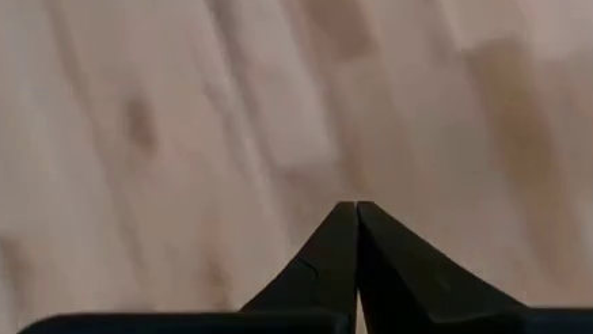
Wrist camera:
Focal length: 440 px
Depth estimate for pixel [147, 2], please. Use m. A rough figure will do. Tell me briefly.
In this image, the depth of pixel [147, 2] is roughly 0.27 m.
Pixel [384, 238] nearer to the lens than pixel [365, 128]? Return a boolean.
true
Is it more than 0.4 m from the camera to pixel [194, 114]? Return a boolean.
false
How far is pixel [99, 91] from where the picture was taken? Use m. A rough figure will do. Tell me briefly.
Measured from the camera, pixel [99, 91] is 0.28 m away.
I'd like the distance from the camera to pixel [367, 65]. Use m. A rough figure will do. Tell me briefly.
Pixel [367, 65] is at a depth of 0.26 m.
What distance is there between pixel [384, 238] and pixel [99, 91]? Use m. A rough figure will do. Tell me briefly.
The real-world distance between pixel [384, 238] and pixel [99, 91] is approximately 0.25 m.
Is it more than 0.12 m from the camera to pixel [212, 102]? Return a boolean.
true
